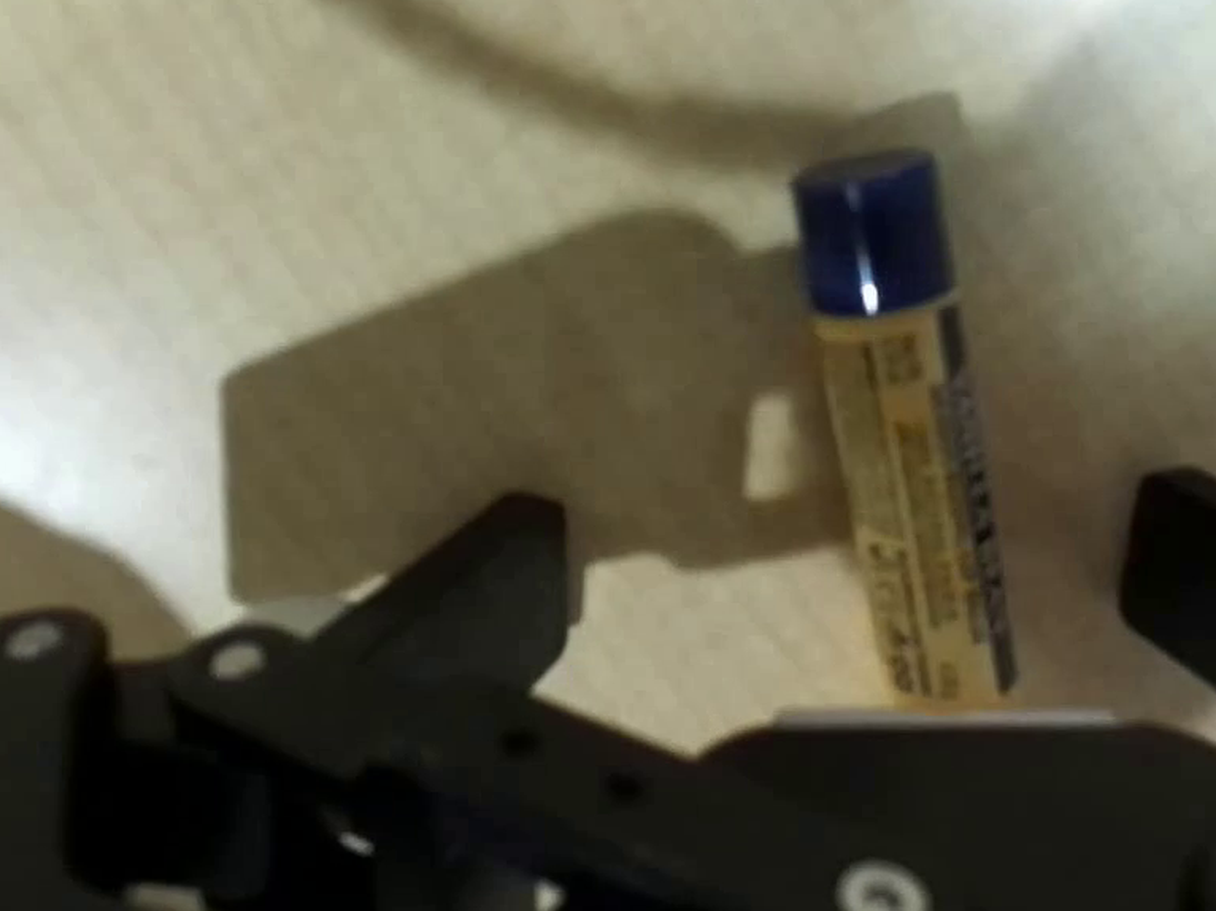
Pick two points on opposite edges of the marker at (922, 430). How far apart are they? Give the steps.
True span ~ 1.5 cm
Opposite edges: (836, 446), (978, 421)
Span in pixels = sqrt((978 - 836)**2 + (446 - 421)**2) = 144 px
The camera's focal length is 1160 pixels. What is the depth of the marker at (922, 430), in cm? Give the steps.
Depth = focal length * true span / span in pixels = 1160 * 1.5 / 144 = 12.1 cm
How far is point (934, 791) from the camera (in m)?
0.09
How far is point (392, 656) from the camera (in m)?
0.11
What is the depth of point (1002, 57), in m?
0.13
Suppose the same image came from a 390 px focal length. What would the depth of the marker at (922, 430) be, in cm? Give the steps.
Depth = focal length * true span / span in pixels = 390 * 1.5 / 144 = 4.1 cm
